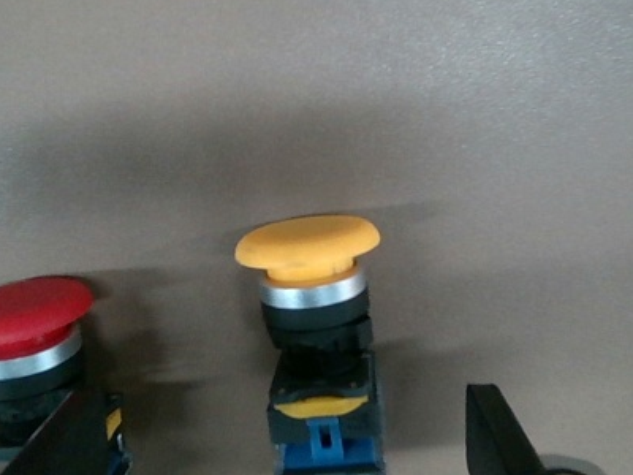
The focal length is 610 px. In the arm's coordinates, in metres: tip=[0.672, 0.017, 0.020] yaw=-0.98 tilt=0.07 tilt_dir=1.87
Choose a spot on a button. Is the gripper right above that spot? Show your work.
Button: pixel (310, 364)
Where the gripper would land: (286, 398)
Offset right in the picture ≈ 0.007 m
Offset up in the picture ≈ 0.009 m
Picture right, in the arm's axes = (cos(yaw), sin(yaw)) = (cos(-0.98), sin(-0.98)) = (0.557, -0.830)
Picture up, in the arm's axes = (-sin(yaw), cos(yaw)) = (0.830, 0.557)
Move = offset right · picture right + offset up · picture up = 0.007 · (0.557, -0.830) + 0.009 · (0.830, 0.557) = (0.011, -0.001) m
Target = tip + move = (0.672, 0.017) + (0.011, -0.001) = (0.683, 0.016) m
Distance to move = √(0.011² + (-0.001)²) = 0.011 m
Lined up (within 0.02 m)? 0.011 < 0.02, so yes
